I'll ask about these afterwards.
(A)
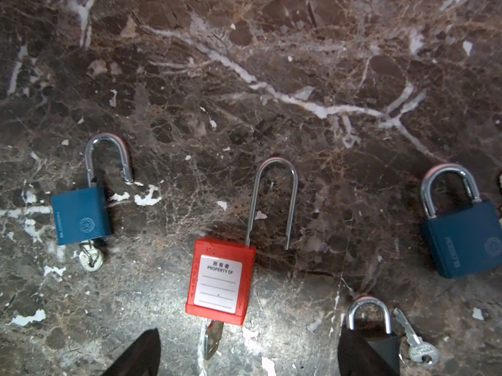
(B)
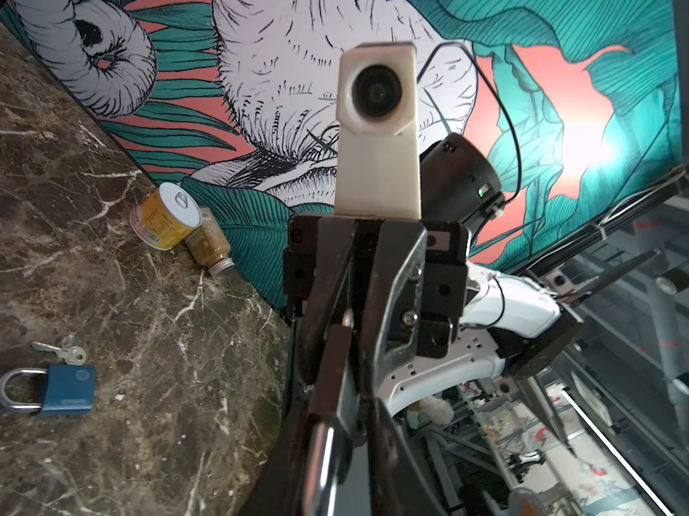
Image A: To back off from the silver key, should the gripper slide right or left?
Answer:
right
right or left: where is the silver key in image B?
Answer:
left
